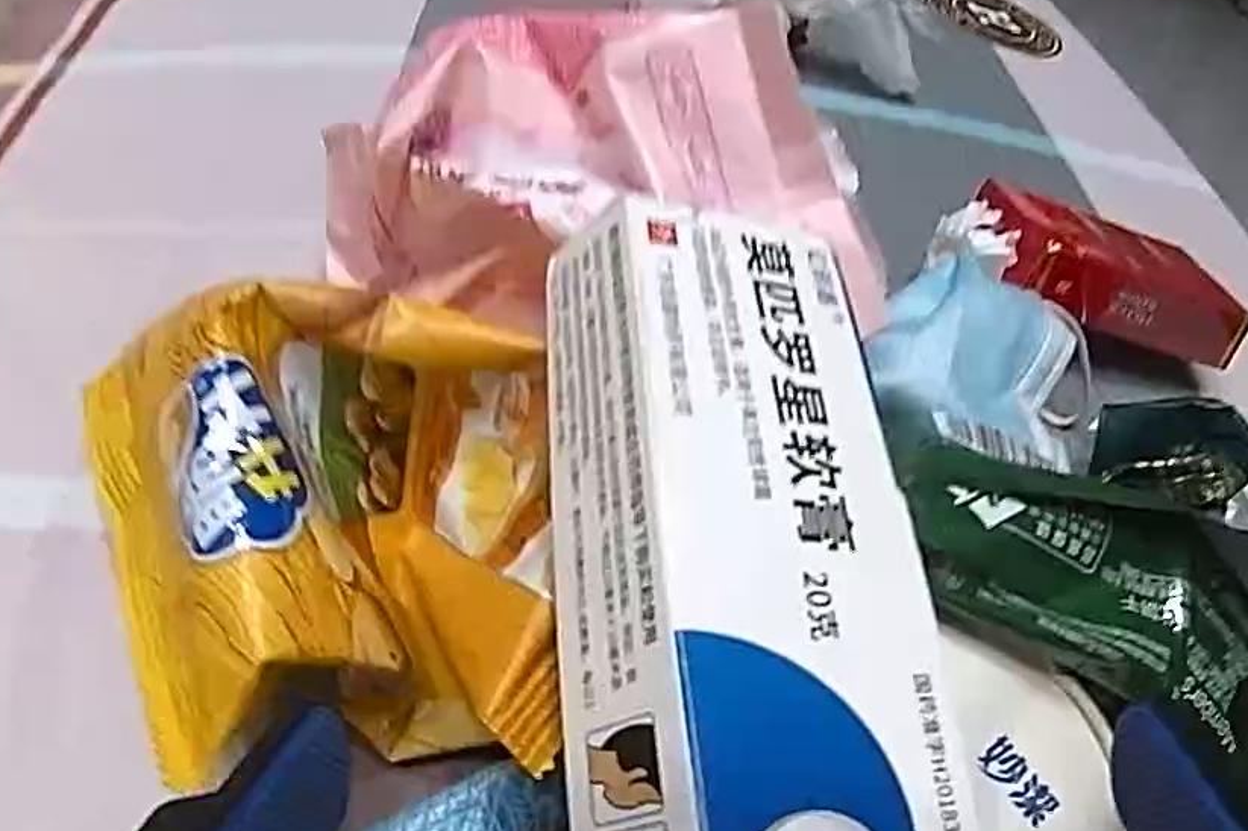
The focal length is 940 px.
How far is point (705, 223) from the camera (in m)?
0.156
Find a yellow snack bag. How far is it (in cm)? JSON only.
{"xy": [307, 501], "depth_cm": 13.3}
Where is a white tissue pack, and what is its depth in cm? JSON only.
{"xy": [1036, 804], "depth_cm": 15.0}
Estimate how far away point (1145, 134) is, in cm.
41.9
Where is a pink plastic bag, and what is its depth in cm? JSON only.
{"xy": [580, 137], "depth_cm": 19.5}
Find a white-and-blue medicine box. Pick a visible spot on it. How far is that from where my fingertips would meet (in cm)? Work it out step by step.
Where the fingertips would meet: pixel (725, 688), depth ≈ 13.1 cm
White-and-blue medicine box: pixel (763, 652), depth ≈ 11.6 cm
Forward = object depth - fingertip depth = 11.6 - 13.1 = -1.5 cm
Right of the fingertips ≈ 0.5 cm
Down from the fingertips ≈ -0.8 cm
Straight-line distance = √(forward² + right² + down²) = √((-1.5)² + 0.5² + (-0.8)²) = 1.8 cm
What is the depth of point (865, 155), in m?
0.337
